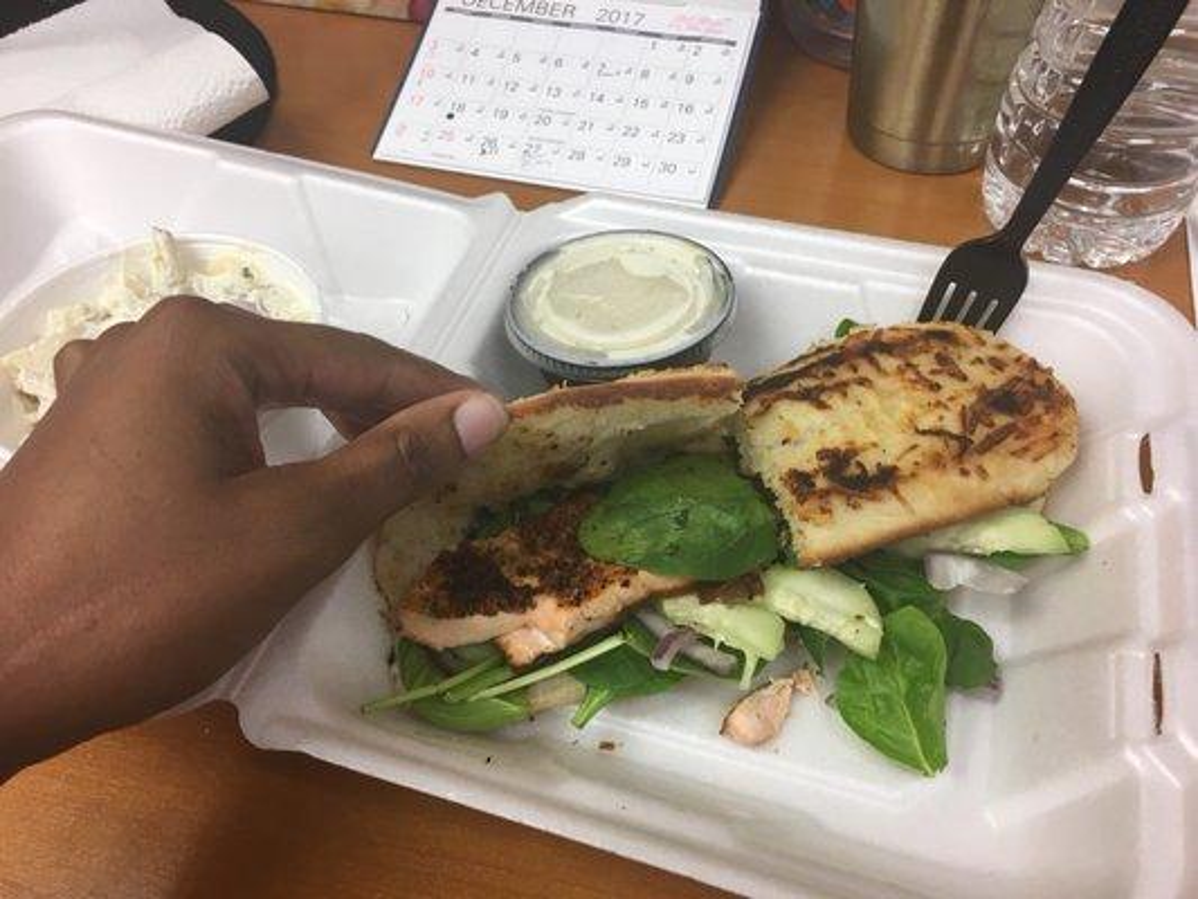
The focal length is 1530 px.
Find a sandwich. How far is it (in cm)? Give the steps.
Location: (736, 538)
Edge pixels: (385, 612), (1073, 457)
Span in pixels = √((1073 − 385)² + (612 − 457)²) = 705 px
Real span ≈ 18.8 cm
Depth = focal length × real span / span in pixels = 1530 × 18.8 / 705 = 40.8 cm
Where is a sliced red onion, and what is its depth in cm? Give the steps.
Location: (972, 574)
Edge pixels: (924, 565), (1026, 583)
Span in pixels = √((1026 − 924)² + (583 − 565)²) = 104 px
Real span ≈ 2.8 cm
Depth = focal length × real span / span in pixels = 1530 × 2.8 / 104 = 41.2 cm
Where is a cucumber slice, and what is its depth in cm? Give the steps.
Location: (996, 536)
Edge pixels: (891, 547), (1079, 531)
Span in pixels = √((1079 − 891)² + (547 − 531)²) = 189 px
Real span ≈ 5.1 cm
Depth = focal length × real span / span in pixels = 1530 × 5.1 / 189 = 41.3 cm
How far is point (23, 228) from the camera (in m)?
0.547
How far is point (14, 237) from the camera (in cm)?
54.5
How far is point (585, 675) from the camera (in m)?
0.407
